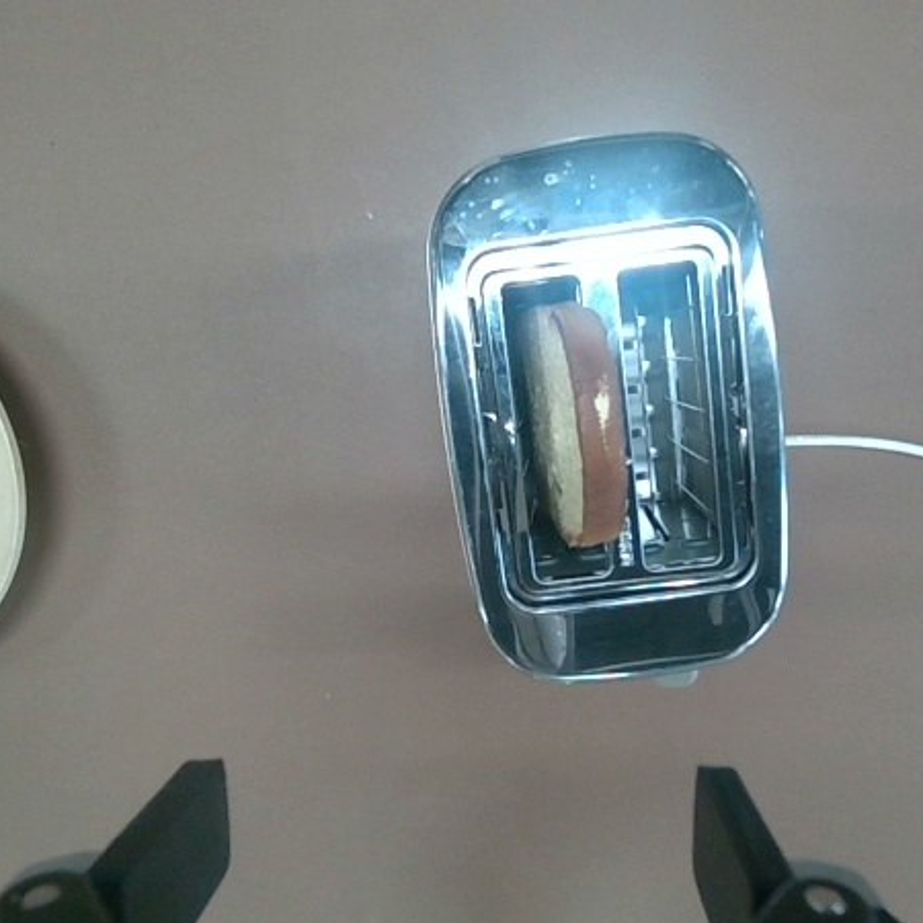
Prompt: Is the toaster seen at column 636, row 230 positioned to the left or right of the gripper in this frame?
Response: right

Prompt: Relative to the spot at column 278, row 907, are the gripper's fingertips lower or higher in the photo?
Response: higher

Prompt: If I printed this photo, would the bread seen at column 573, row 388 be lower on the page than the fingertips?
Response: no

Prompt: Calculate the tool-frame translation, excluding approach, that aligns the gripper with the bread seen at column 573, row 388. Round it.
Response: 3 centimeters to the right / 8 centimeters up

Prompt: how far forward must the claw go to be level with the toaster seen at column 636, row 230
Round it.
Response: 20 centimeters

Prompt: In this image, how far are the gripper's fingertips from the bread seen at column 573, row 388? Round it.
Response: 19 centimeters

